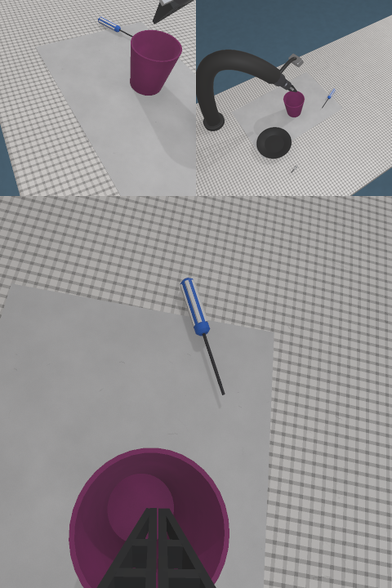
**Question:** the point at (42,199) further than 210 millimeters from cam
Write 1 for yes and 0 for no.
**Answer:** 1

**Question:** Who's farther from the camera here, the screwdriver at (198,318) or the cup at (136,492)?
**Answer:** the screwdriver

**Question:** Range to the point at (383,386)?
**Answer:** 353 millimeters

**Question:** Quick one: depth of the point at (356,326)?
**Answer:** 365 millimeters

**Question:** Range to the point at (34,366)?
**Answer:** 264 millimeters

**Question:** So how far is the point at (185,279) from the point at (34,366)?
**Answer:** 175 millimeters

